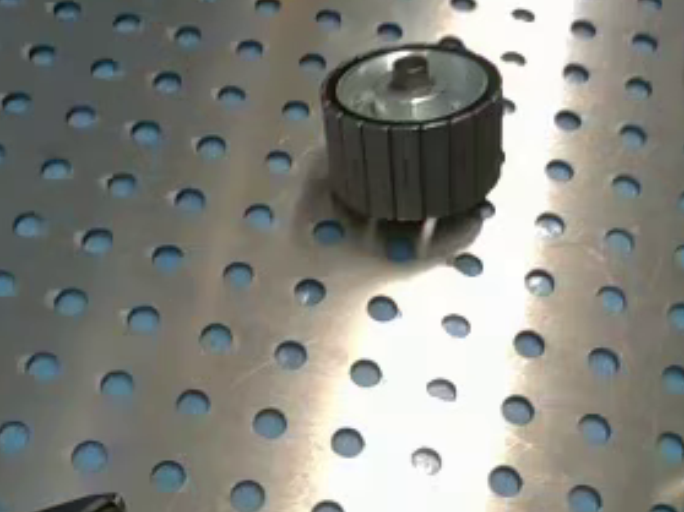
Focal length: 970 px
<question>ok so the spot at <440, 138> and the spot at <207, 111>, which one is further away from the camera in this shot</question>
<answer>The spot at <207, 111>.</answer>
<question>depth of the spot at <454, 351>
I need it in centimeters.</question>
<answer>20.6 centimetres.</answer>
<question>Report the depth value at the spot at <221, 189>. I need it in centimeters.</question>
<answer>23.0 centimetres.</answer>
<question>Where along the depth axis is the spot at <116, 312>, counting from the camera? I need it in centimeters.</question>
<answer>21.0 centimetres.</answer>
